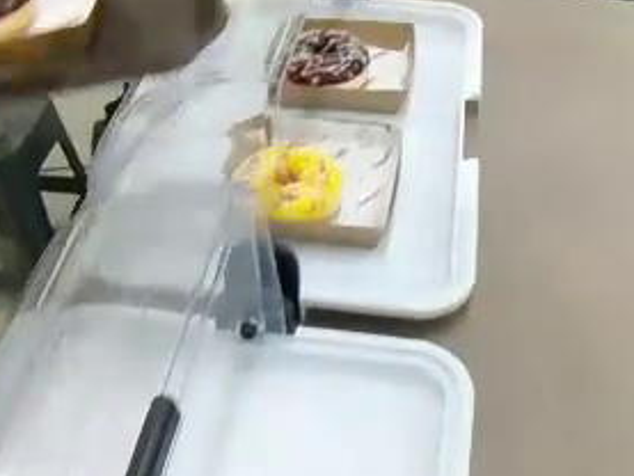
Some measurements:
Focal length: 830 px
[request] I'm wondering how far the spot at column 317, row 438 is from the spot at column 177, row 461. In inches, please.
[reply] I'd say 3.7 in.
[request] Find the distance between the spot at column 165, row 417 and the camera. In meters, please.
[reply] Its depth is about 0.330 m.
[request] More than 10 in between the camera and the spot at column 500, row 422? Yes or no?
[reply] yes
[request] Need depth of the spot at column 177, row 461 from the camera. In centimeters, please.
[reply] The spot at column 177, row 461 sits about 52.2 cm away.
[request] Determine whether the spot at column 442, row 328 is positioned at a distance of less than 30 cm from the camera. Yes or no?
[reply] no
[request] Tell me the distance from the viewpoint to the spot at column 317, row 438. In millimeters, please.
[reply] Roughly 542 mm from the viewpoint.
